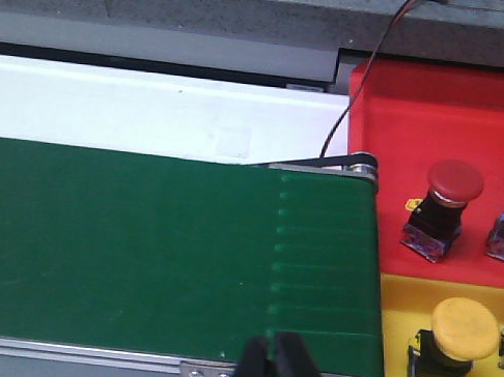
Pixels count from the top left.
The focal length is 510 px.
Q: Should a planner that only sees the left half of the picture be able to grasp the red tray at pixel (420, 114)?
(1) no (2) yes
A: 1
Q: With pixel x increasing to the right, is the image centre's x minus the round yellow mushroom-cap push button at pixel (466, 331)'s x-coordinate negative or positive?
(1) positive (2) negative
A: 2
Q: For a person standing where the camera is and facing the same way, which hand, right or left, is farther from the red tray at pixel (420, 114)?
(1) right (2) left
A: 2
